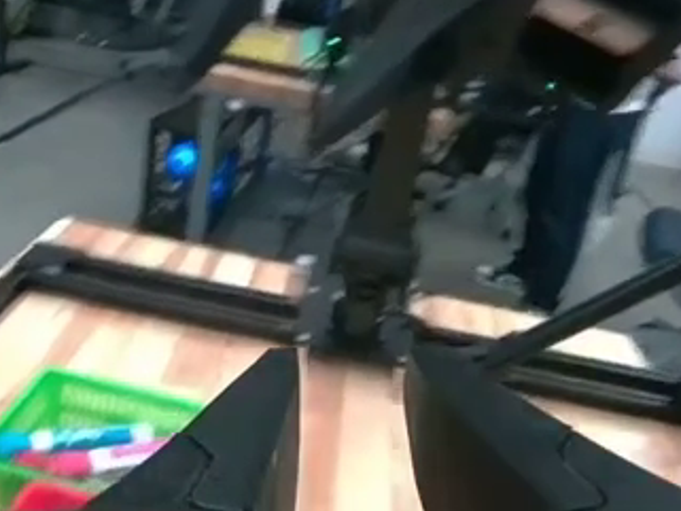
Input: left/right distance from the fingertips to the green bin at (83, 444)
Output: 16.0cm to the left
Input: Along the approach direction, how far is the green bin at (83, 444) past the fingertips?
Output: 31.3cm
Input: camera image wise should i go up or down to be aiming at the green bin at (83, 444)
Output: Down
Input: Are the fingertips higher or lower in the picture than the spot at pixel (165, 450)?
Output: Higher
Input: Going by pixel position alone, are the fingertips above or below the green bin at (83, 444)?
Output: Above
